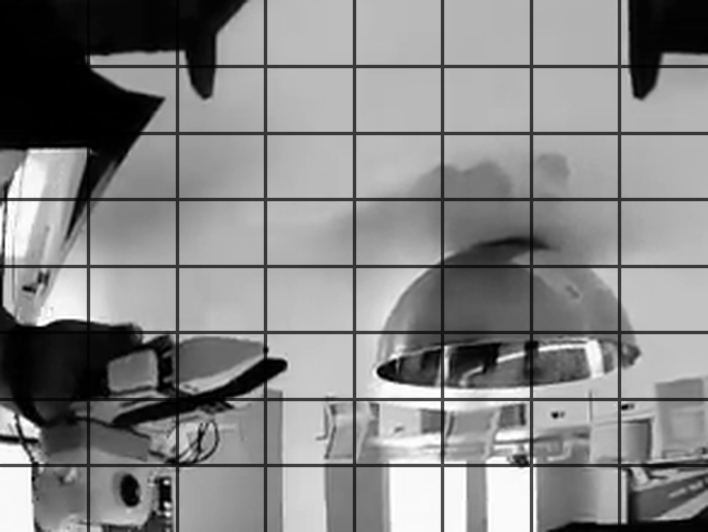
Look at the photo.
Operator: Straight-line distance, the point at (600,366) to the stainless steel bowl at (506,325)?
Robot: 6.0 in
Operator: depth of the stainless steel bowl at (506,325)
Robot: 11.2 in
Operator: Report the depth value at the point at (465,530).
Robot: 205.0 in
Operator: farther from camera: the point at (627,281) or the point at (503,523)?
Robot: the point at (503,523)
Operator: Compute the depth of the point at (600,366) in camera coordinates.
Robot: 14.8 in
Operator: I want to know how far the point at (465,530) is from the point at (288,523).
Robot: 83.1 in
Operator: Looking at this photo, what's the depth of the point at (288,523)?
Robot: 179.4 in
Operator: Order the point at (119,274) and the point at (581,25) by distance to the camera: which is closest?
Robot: the point at (581,25)
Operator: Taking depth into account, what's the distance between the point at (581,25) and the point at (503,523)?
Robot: 244.5 in
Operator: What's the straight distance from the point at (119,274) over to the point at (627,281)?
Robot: 18.6 in
